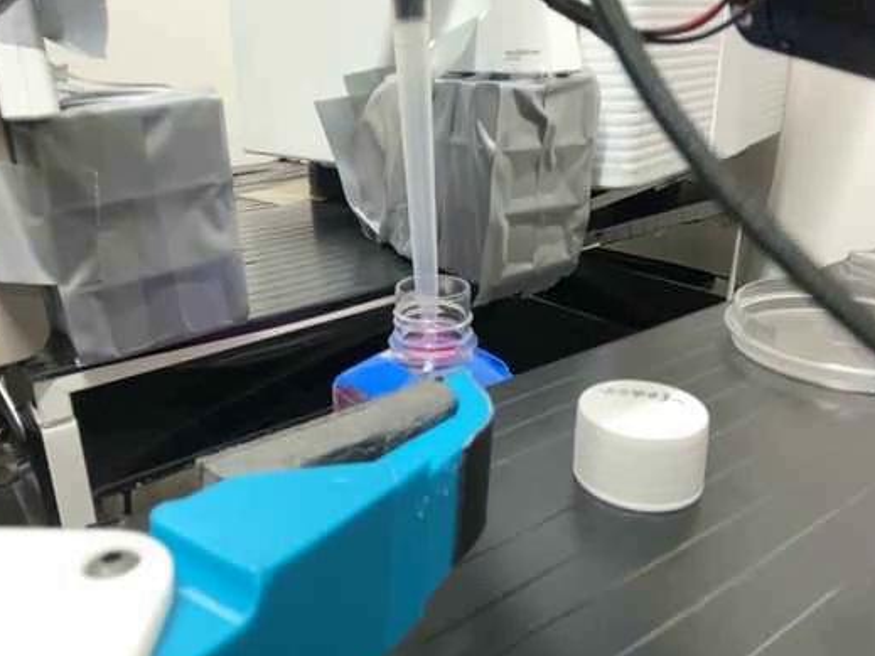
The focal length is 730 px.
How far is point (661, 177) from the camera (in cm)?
49.3
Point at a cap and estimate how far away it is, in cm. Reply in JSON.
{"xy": [643, 442], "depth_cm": 22.1}
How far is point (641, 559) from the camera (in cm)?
20.6
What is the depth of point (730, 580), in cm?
19.7
